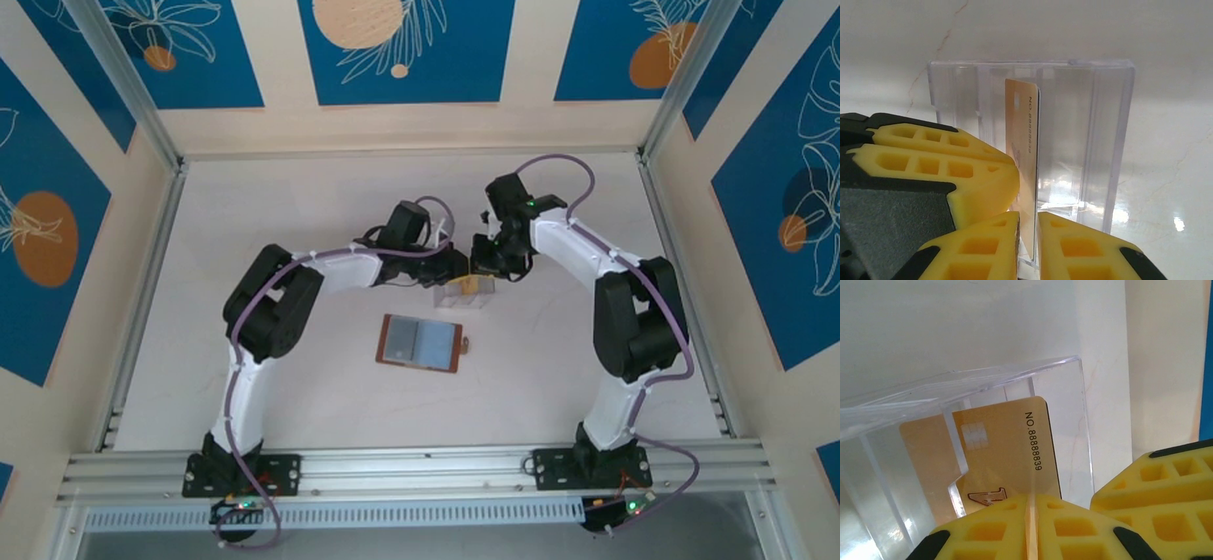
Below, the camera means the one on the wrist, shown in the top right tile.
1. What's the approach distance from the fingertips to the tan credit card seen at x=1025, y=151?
around 2.7 centimetres
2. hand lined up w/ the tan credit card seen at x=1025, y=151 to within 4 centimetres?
yes
